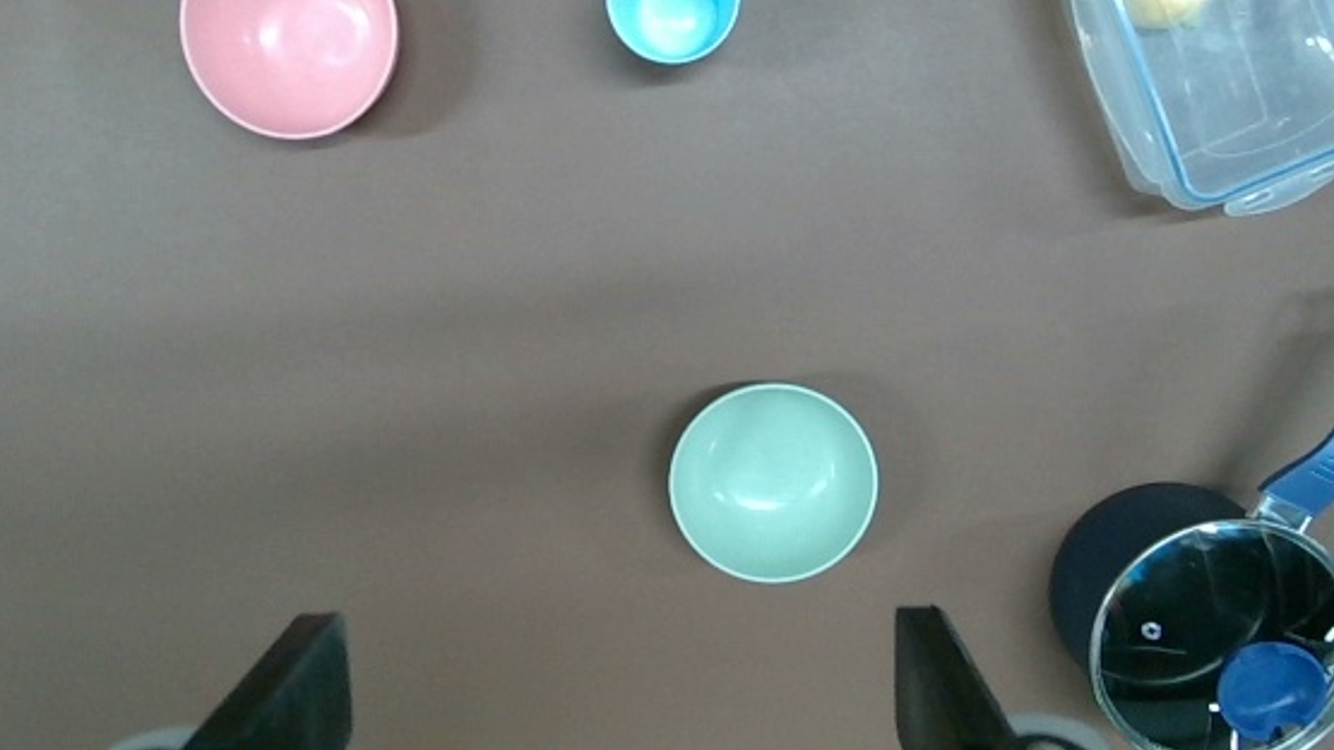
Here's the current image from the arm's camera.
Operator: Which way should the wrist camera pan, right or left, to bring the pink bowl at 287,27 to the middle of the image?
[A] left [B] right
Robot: A
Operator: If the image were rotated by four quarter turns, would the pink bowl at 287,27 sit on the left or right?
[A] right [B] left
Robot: B
